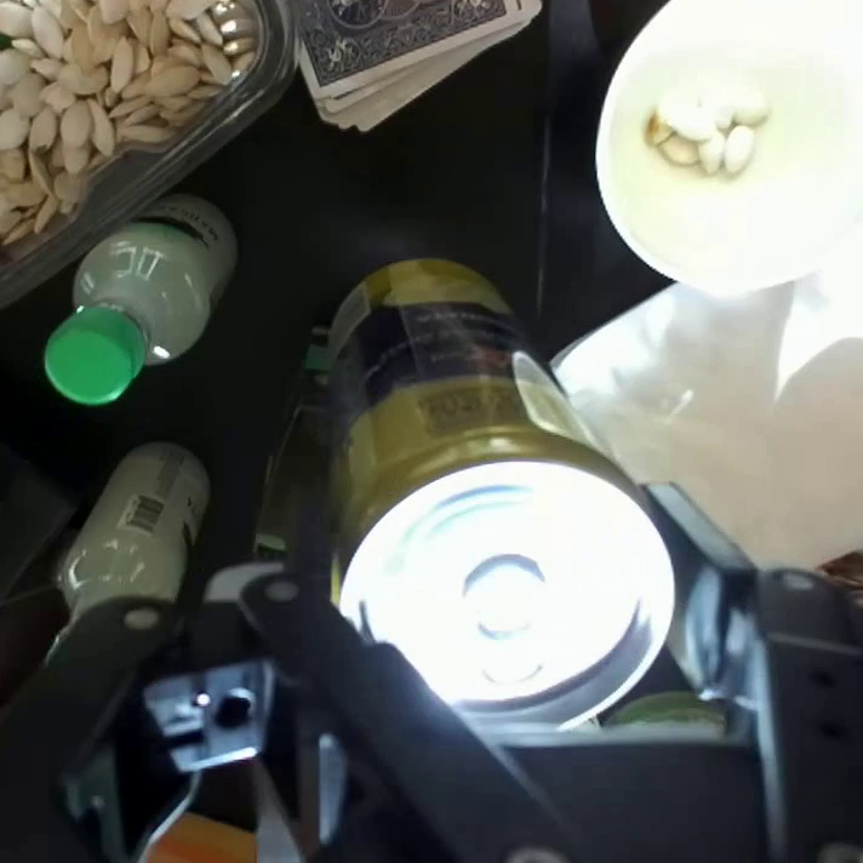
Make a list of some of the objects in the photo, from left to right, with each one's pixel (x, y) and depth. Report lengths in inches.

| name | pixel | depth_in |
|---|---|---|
| white bottle | [137, 539] | 14.3 |
| white bottle | [146, 292] | 11.5 |

